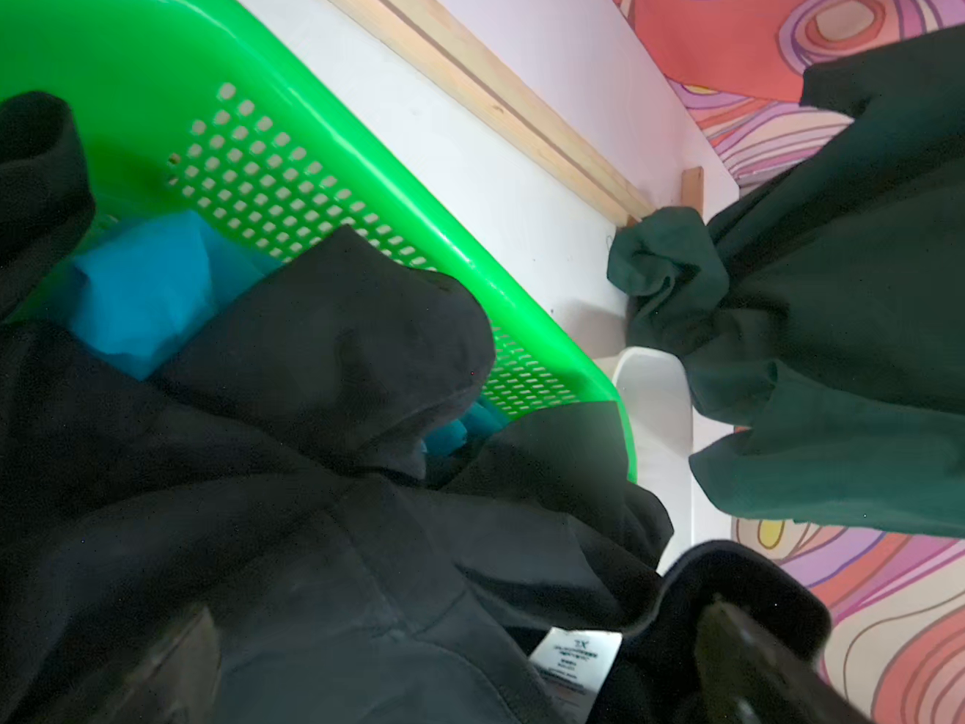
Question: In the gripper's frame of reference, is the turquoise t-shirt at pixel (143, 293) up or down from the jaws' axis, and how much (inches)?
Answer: Go 1.3 in up.

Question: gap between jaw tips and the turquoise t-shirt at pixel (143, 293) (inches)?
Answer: Distance is 5.3 in.

